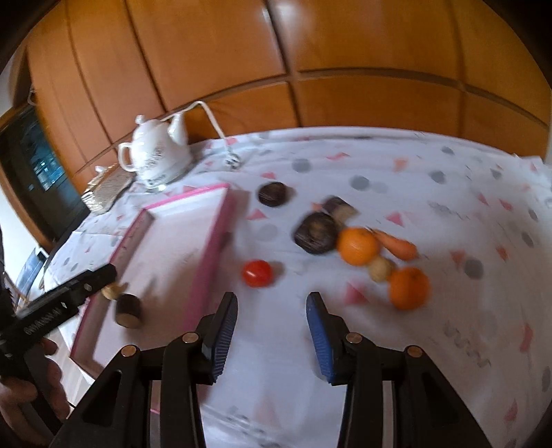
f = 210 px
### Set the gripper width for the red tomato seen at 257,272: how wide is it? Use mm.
30 millimetres

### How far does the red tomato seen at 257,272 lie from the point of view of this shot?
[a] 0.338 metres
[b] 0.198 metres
b

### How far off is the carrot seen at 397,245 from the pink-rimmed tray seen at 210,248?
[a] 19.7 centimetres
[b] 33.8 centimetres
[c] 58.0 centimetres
a

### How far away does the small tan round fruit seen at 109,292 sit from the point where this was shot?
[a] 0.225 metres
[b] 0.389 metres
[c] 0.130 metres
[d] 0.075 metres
a

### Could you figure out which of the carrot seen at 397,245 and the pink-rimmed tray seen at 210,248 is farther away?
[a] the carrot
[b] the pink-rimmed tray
b

